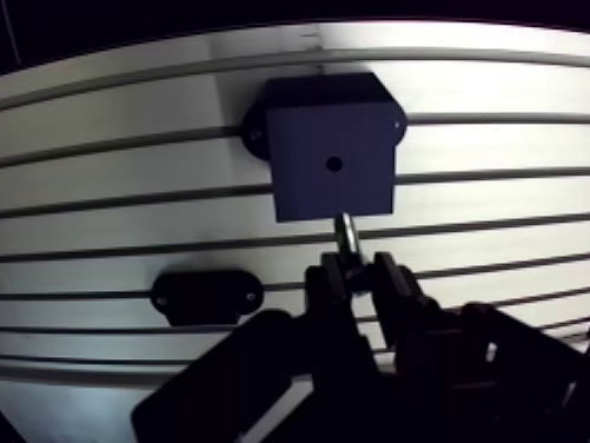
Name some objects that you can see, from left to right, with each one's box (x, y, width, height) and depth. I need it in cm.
- black plastic mount: [151, 270, 113, 56], 39.5 cm
- dark blue box: [259, 73, 147, 148], 25.4 cm

